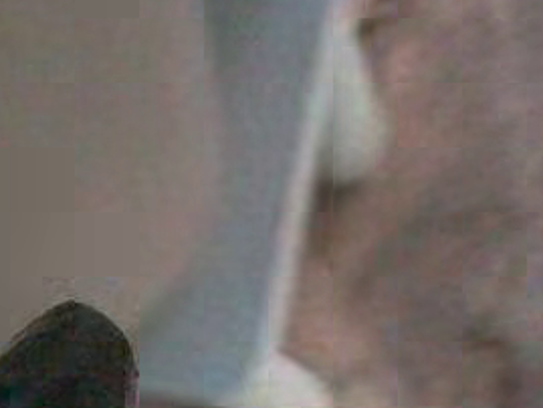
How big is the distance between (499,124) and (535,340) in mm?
198

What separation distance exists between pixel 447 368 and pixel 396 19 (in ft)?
1.09

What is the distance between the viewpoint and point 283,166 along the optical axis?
16.87 inches

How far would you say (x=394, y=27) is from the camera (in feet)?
2.54

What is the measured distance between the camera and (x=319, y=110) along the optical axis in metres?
0.45

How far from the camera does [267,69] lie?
17.57 inches

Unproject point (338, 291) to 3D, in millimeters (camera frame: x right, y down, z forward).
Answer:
(58, 76, 692)

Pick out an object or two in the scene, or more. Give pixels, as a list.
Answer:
- chair leg [243,148]

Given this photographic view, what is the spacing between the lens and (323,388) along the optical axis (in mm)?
665

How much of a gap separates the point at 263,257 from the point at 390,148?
346mm

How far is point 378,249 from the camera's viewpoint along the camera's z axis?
0.70 m

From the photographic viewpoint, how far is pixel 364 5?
0.79 metres

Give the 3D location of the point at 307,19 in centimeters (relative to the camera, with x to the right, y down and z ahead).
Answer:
(2.1, -10.0, 45.7)

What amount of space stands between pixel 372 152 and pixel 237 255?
330 millimetres

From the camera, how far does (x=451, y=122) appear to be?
735mm
